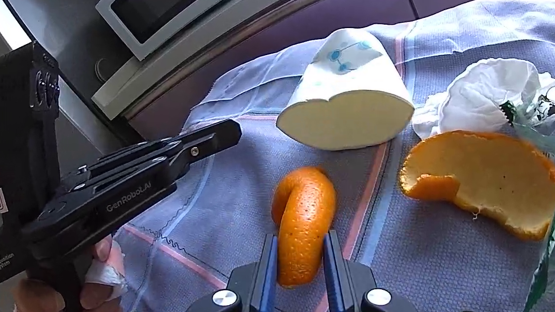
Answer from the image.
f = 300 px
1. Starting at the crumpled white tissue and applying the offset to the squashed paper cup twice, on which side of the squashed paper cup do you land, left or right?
Left.
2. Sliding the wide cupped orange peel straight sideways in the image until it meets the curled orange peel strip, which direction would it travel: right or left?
Left.
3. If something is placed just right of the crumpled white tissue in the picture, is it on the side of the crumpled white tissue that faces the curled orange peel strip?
No.
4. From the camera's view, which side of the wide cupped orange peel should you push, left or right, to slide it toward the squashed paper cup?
Right.
